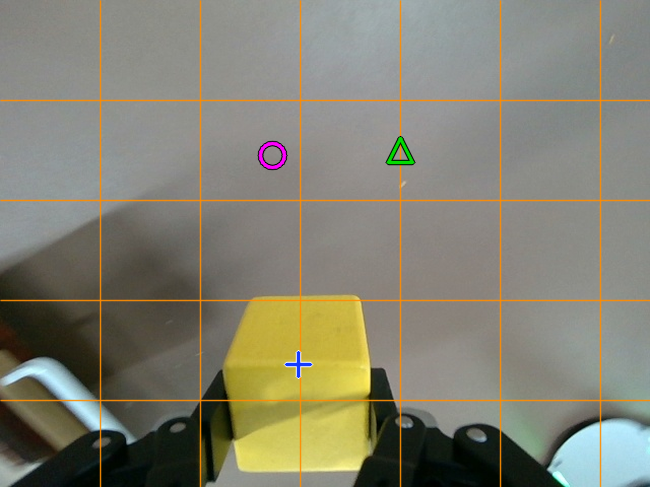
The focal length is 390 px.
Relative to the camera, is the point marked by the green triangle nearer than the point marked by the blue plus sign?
no
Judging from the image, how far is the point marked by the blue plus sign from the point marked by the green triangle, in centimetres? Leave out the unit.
32
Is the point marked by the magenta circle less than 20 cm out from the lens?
no
